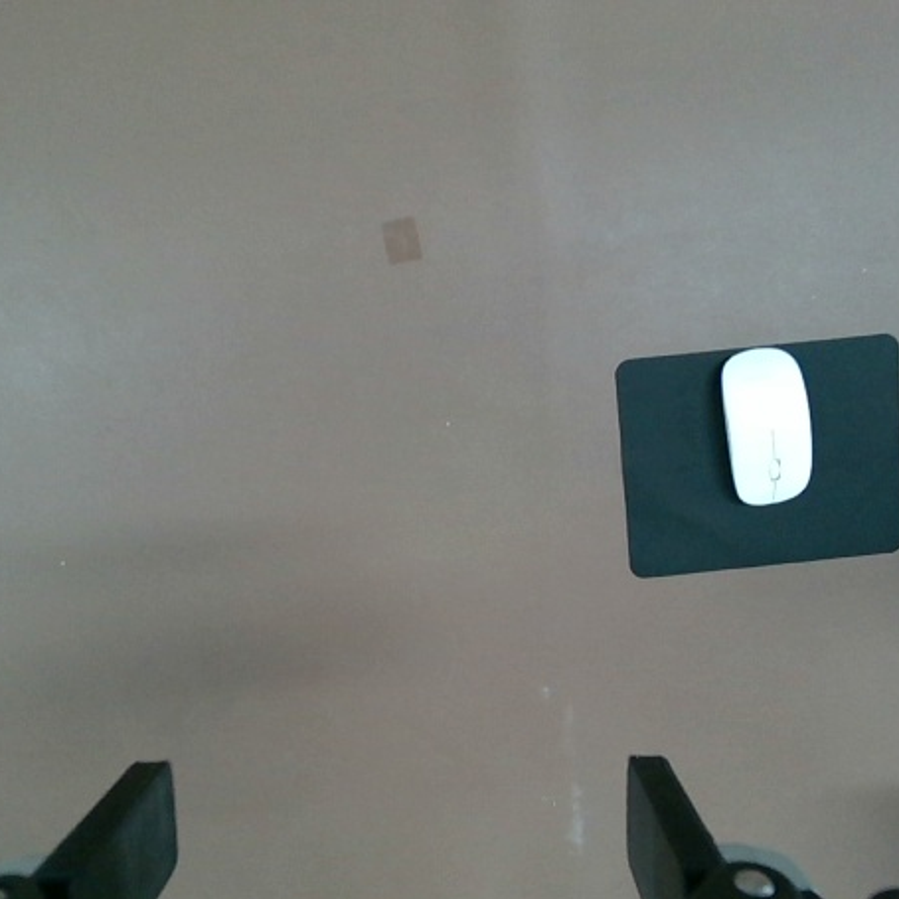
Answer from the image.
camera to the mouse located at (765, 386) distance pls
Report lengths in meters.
0.531 meters
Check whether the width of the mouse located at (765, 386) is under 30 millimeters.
No
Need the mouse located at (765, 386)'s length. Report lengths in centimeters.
11.0 centimeters
